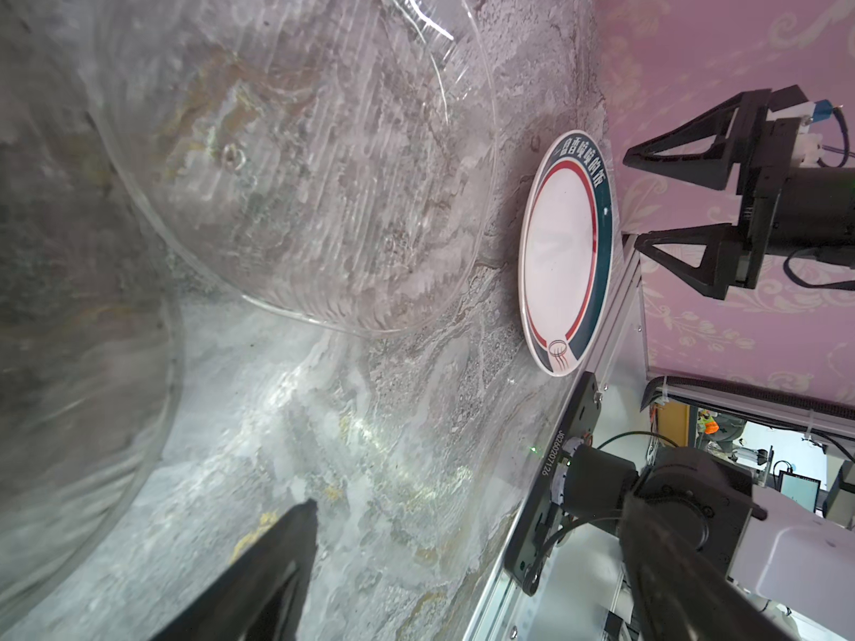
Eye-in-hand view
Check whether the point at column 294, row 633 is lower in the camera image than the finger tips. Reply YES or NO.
YES.
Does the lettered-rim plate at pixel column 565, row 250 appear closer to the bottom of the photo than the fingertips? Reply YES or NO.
NO.
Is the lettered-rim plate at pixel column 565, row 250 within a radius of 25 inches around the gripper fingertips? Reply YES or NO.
YES.
